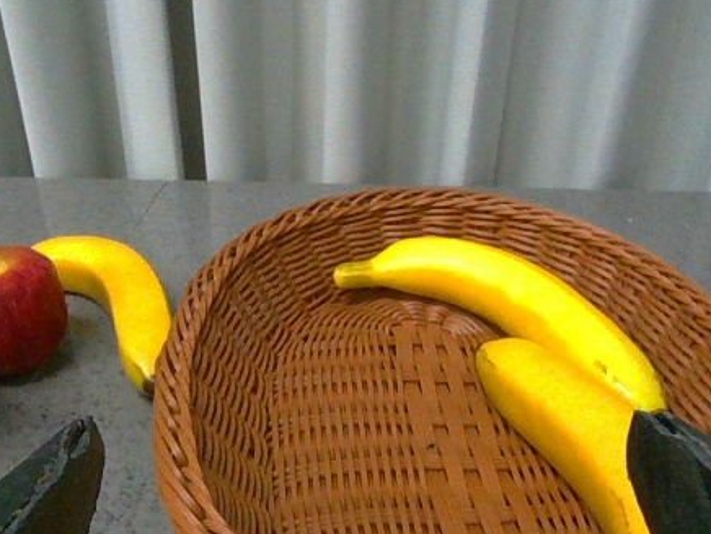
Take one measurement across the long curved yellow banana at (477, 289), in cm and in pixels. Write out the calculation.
True size ~ 15.9 cm
Endpoints: (381, 251), (648, 359)
Size in pixels = sqrt((648 - 381)**2 + (359 - 251)**2) = 288 px
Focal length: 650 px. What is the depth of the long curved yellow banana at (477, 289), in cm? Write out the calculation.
Depth = focal length * true size / size in pixels = 650 * 15.9 / 288 = 35.9 cm
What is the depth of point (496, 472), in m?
0.290
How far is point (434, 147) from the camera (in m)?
0.646
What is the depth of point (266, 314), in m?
0.370
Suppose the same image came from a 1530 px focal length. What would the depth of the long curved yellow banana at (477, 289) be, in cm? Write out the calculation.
Depth = focal length * true size / size in pixels = 1530 * 15.9 / 288 = 84.5 cm
